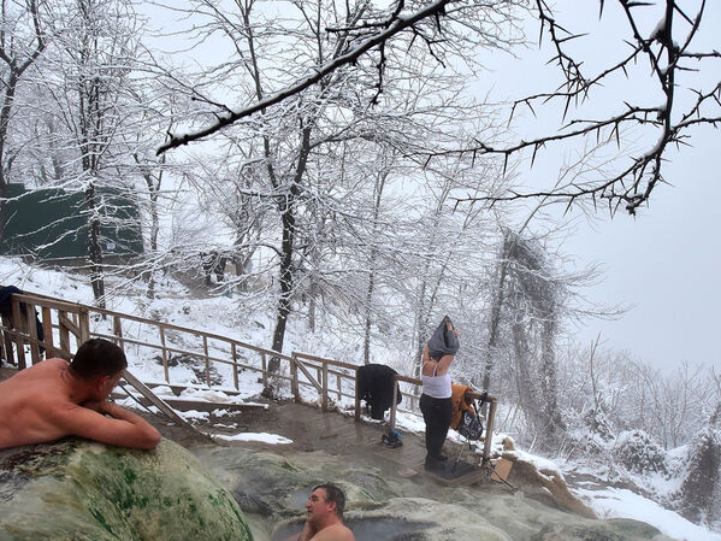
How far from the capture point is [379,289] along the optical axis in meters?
13.7

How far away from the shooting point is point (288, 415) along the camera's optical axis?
9.25m

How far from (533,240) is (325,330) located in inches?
351

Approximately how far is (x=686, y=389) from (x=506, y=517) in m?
23.1

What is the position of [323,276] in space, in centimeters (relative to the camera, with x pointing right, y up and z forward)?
(-74, -13, 1144)

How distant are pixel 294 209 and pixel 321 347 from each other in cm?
651

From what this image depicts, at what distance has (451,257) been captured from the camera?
1479 cm

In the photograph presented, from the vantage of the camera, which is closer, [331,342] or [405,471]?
[405,471]

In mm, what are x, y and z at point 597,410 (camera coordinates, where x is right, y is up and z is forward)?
(6896, -4141, 18179)

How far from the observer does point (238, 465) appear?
5538mm

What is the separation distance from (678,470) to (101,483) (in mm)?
16052

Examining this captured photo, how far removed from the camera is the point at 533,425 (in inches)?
782

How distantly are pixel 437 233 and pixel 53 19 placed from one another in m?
9.86

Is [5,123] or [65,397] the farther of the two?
[5,123]

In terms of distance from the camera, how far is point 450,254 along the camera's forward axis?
47.4 ft

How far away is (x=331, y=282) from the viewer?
11.7m

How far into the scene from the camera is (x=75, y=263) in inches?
738

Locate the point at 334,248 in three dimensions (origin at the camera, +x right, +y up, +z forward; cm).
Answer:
(-54, 41, 1160)

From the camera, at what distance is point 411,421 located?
1169 cm

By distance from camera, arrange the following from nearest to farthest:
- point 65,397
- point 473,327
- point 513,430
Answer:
point 65,397
point 473,327
point 513,430

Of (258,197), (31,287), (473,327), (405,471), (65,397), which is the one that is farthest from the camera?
(473,327)

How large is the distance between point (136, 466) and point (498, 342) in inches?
684
